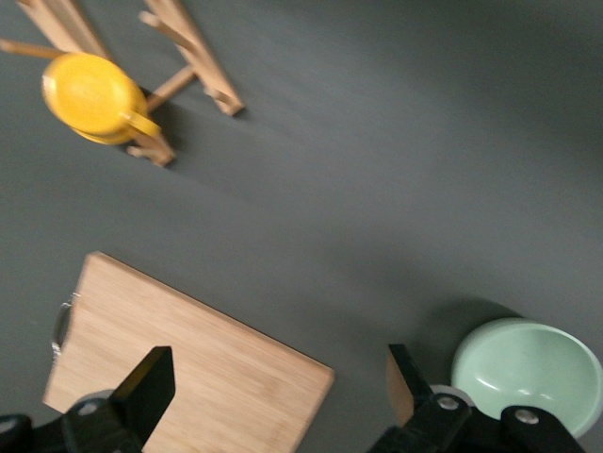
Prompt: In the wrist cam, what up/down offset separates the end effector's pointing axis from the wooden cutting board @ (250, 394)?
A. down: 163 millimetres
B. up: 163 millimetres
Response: A. down: 163 millimetres

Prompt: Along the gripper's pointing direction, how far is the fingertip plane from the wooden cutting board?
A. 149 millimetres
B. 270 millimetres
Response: B. 270 millimetres

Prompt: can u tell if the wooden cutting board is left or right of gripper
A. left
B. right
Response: A. left

